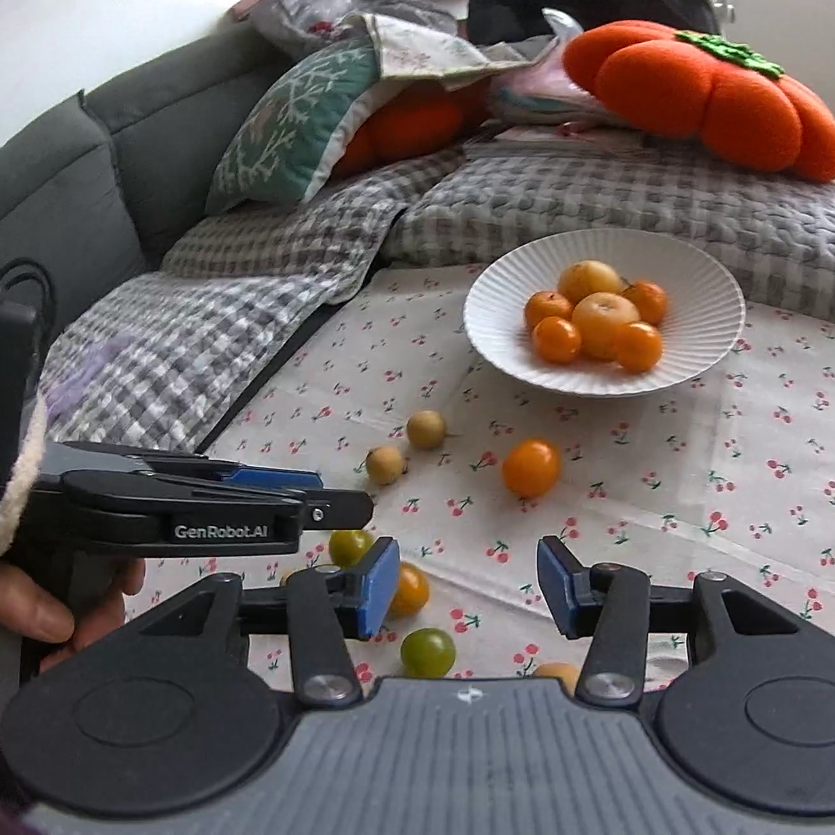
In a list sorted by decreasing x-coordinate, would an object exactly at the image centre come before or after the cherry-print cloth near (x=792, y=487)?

after

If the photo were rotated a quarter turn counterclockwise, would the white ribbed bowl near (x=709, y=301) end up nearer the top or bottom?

top

